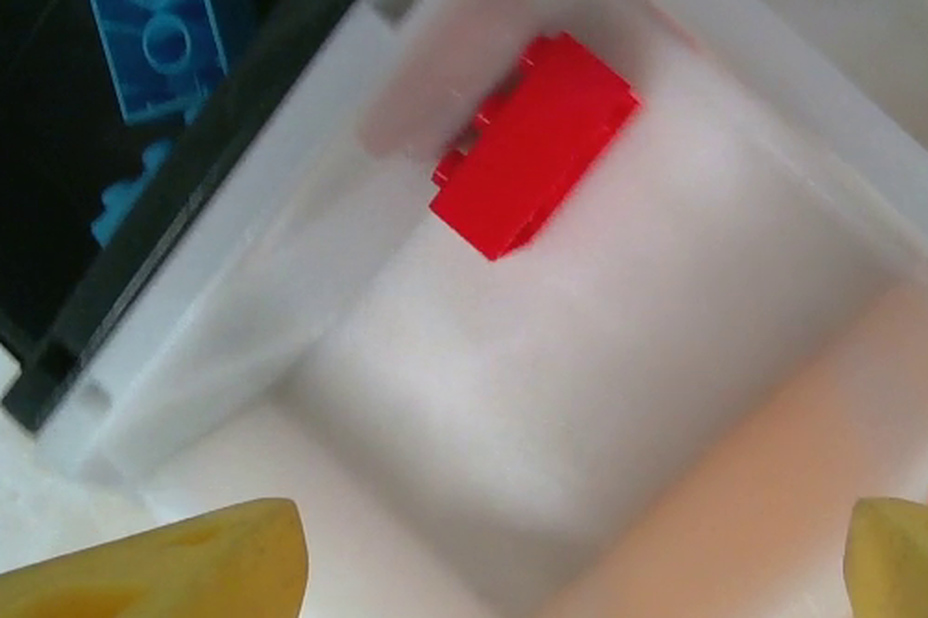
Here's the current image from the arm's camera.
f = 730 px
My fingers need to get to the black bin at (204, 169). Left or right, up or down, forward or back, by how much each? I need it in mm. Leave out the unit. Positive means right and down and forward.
(-62, -33, +47)

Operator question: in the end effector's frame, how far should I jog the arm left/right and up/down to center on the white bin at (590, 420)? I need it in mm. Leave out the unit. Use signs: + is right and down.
(+5, +52)

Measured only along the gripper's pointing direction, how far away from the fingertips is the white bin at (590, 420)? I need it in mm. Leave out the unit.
89

